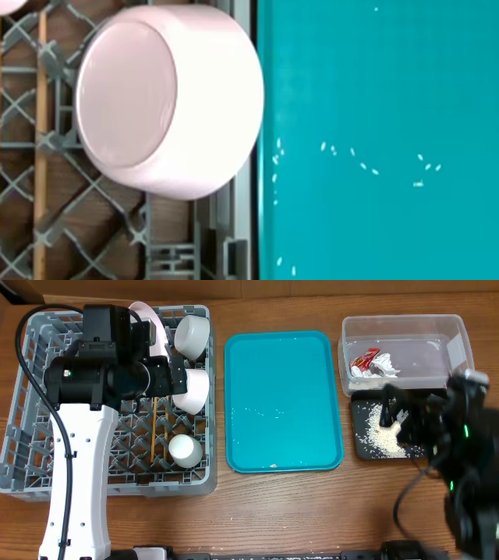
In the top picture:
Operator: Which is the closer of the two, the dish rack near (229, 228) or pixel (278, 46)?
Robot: dish rack near (229, 228)
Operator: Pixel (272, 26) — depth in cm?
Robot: 39.3
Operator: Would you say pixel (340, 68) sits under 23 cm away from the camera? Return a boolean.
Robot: false
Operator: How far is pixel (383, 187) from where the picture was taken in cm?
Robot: 41.4
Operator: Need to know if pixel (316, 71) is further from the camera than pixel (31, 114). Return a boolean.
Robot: true
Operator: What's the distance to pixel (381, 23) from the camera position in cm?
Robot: 42.0
